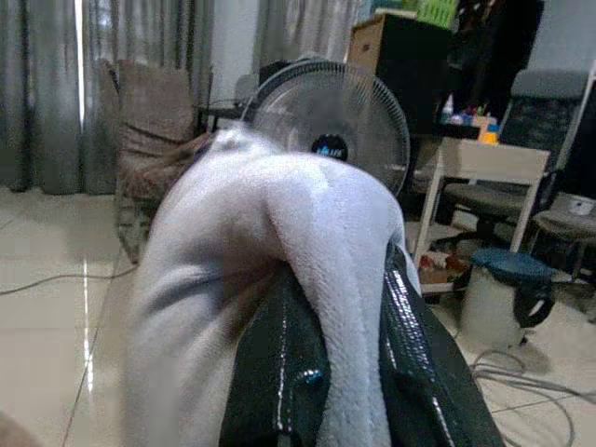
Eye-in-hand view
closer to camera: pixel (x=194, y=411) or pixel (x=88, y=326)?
pixel (x=194, y=411)
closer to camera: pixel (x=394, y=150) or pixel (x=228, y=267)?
pixel (x=228, y=267)
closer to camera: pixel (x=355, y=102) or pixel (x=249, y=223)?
pixel (x=249, y=223)
